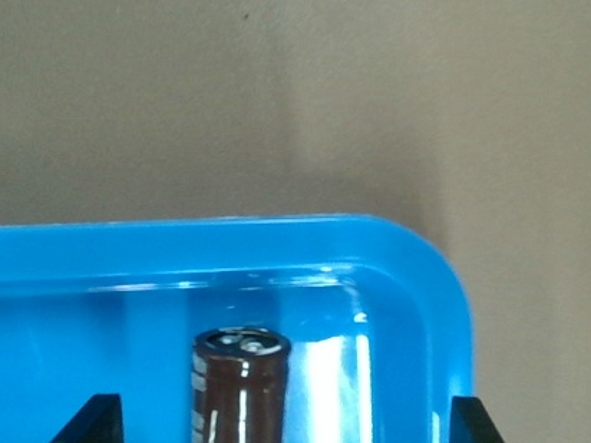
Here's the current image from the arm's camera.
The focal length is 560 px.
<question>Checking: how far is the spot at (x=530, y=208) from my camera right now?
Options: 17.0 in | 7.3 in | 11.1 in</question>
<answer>7.3 in</answer>
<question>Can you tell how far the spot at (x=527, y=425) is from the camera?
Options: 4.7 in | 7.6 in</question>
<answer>7.6 in</answer>
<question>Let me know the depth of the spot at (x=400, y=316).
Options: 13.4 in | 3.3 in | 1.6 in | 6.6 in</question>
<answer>6.6 in</answer>
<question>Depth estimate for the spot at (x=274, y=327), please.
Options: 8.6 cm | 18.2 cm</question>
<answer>18.2 cm</answer>
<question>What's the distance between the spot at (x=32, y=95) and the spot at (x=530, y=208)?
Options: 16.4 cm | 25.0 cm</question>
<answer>16.4 cm</answer>
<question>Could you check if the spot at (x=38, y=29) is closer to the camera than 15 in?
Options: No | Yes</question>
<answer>Yes</answer>
